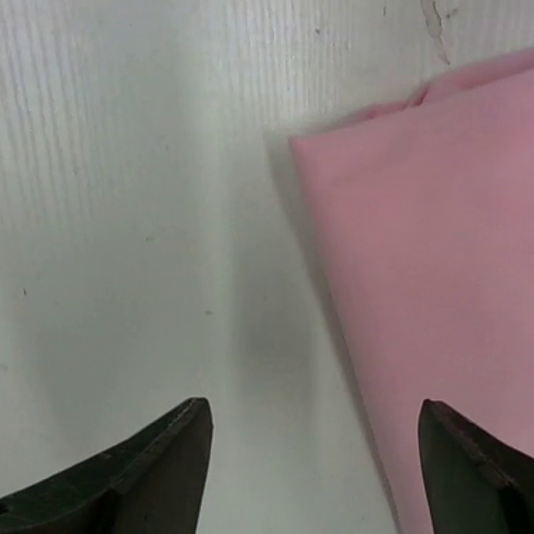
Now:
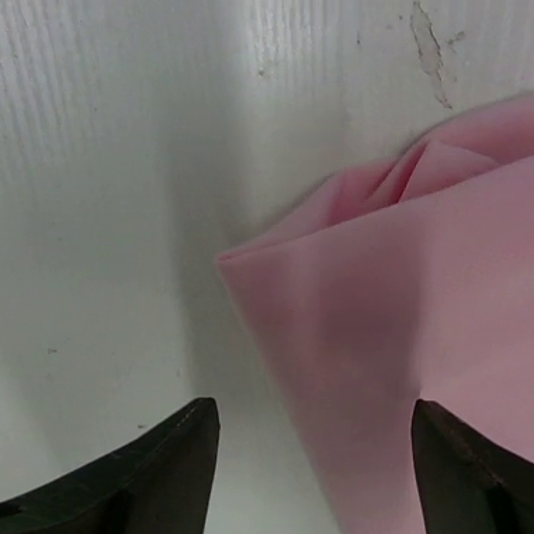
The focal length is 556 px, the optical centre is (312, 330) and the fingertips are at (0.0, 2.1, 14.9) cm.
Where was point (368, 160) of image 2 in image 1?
[389, 99]
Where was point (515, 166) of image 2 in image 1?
[504, 81]
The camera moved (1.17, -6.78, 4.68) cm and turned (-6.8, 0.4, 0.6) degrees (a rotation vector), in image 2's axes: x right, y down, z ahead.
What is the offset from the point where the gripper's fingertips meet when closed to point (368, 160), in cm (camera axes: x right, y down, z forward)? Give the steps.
Match in image 1: (389, 99)
Lens distortion: small
Without the rotation = (389, 99) rotated by (6.8, -0.4, -0.6) degrees = (387, 17)
Shift in y = 17 - 160 = -143 px
Pixels from centre = 17 - 330 = -313 px
Depth = (focal length * move down - pixels from centre * move ahead) / shift = (556 * (-6.78) - (-313) * 4.68) / (-143) = (-3769.68 - (-1464.84)) / (-143) = -2304.84 / (-143) = 16.1 cm
Right of the camera = (x - centre x) * depth / focal length = (368 - 312) * 16.1 / 556 = 1.6 cm
Down from the camera = (y - centre y) * depth / focal length = (160 - 330) * 16.1 / 556 = -4.9 cm
From the fingertips = (right, down, depth) - fingertips = (1.6, -4.9, 16.1) - (0.0, 2.1, 14.9) = (1.6, -7.0, 1.2) cm
Between the fingers? no
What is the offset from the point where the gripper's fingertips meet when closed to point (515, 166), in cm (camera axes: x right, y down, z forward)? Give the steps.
Match in image 1: (504, 81)
Lens distortion: small
Without the rotation = (504, 81) rotated by (6.8, -0.4, -0.6) degrees = (509, -5)
Shift in y = -5 - 166 = -171 px
Pixels from centre = -5 - 330 = -335 px
Depth = (focal length * move down - pixels from centre * move ahead) / shift = (556 * (-6.78) - (-335) * 4.68) / (-171) = (-3769.68 - (-1567.8)) / (-171) = -2201.88 / (-171) = 12.9 cm
Right of the camera = (x - centre x) * depth / focal length = (515 - 312) * 12.9 / 556 = 4.7 cm
Down from the camera = (y - centre y) * depth / focal length = (166 - 330) * 12.9 / 556 = -3.8 cm
From the fingertips = (right, down, depth) - fingertips = (4.7, -3.8, 12.9) - (0.0, 2.1, 14.9) = (4.7, -5.9, -2.0) cm
Between the fingers? no
